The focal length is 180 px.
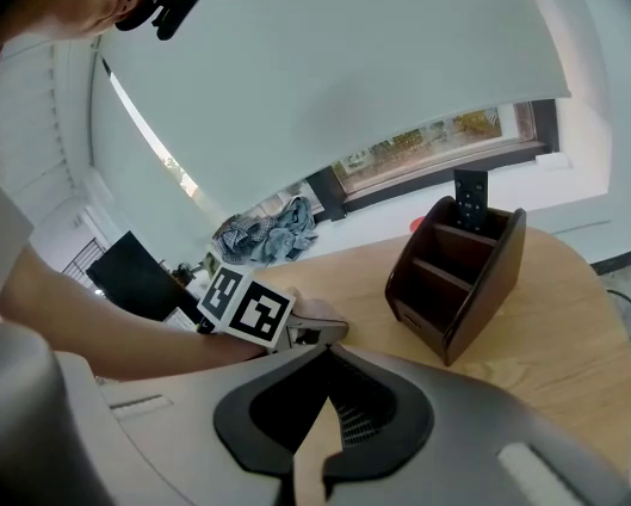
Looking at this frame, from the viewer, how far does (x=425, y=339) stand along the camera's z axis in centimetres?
19.3

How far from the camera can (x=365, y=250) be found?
1.407ft

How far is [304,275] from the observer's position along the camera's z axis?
494mm

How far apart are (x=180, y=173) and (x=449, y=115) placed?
138.4cm

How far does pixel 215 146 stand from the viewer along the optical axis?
74.4 cm

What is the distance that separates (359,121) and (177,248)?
7.221ft

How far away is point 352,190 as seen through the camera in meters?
0.859

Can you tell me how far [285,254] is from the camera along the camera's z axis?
743 mm

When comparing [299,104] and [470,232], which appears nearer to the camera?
[470,232]

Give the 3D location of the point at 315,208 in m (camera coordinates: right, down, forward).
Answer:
(-0.001, -0.234, 0.924)

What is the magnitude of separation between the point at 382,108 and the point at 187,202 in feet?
4.353

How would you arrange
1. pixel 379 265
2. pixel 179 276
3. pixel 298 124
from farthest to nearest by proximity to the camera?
pixel 179 276, pixel 298 124, pixel 379 265

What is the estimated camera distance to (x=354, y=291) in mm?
347

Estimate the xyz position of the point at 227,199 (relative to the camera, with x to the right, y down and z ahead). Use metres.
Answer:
(-0.516, -0.309, 0.982)

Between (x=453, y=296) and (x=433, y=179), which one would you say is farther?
(x=433, y=179)

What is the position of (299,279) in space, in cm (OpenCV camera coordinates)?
(-4.3, 7.3, 48.6)

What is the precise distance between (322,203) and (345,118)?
1.200 feet

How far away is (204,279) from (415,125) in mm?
1831

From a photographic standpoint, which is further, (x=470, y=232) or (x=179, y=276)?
(x=179, y=276)

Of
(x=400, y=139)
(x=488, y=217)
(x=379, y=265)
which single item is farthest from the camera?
(x=400, y=139)

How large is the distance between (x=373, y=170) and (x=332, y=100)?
407 mm

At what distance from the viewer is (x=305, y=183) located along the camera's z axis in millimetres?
867

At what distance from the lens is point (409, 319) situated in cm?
20.5
